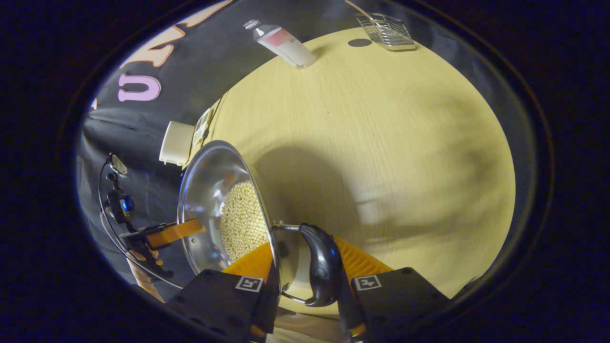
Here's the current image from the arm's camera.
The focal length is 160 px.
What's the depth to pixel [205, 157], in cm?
20.3
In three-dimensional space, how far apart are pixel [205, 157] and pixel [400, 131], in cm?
26.8
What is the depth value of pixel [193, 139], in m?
0.511
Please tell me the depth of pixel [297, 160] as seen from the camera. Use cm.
19.8
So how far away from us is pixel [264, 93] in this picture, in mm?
279
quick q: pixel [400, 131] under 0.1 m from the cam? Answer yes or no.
no
